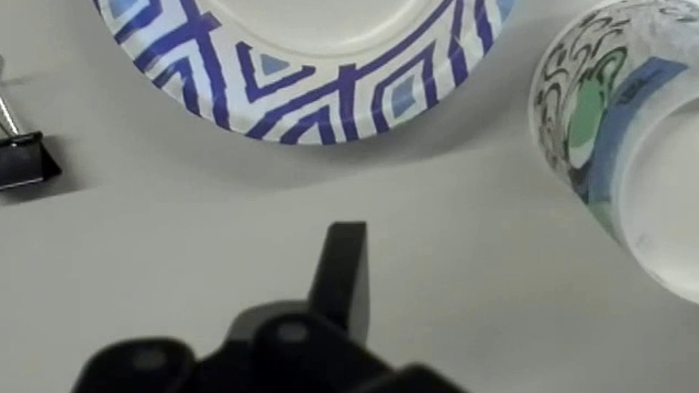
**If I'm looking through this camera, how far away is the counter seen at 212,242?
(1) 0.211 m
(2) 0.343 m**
2

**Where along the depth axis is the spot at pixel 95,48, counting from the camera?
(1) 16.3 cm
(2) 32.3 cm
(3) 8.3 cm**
2

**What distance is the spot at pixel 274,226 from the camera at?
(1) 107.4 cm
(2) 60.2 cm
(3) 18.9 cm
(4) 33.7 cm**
4

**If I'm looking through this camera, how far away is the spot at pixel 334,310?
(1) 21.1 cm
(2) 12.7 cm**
2

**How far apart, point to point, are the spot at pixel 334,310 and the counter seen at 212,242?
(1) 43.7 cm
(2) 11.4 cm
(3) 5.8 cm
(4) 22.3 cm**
4

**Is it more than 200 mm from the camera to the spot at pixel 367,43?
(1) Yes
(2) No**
1

